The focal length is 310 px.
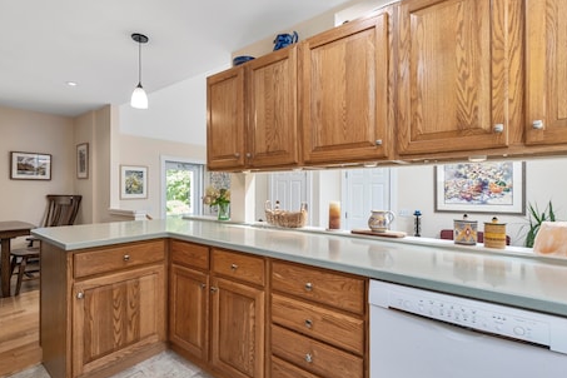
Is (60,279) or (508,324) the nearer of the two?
(508,324)

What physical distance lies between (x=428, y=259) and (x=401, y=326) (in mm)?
369

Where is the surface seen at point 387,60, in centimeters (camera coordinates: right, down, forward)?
(52, -64, 155)

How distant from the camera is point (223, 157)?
2.33 meters

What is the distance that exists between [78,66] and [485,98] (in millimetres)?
3569

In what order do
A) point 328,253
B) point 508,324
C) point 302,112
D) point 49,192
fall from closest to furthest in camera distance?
point 508,324, point 328,253, point 302,112, point 49,192

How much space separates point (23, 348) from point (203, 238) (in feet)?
5.52

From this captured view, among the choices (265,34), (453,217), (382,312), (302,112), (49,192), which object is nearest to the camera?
(382,312)

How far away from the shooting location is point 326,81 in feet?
5.82

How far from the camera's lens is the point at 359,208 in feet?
14.1

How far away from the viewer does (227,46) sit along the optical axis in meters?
2.72

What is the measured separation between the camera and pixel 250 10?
2.17 meters

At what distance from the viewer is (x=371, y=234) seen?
1898 mm

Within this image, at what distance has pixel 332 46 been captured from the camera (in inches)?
68.7

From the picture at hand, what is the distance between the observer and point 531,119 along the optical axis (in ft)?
3.94

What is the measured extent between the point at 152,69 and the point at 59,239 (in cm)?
217

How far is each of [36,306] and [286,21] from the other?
3.55m

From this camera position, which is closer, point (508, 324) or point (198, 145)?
point (508, 324)

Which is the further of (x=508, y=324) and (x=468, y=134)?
(x=468, y=134)

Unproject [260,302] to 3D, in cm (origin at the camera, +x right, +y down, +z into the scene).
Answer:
(-12, 58, 159)

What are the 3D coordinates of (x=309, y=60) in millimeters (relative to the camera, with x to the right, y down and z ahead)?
(154, -771, 1842)

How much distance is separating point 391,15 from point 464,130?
684mm

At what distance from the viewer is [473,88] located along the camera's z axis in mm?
1320
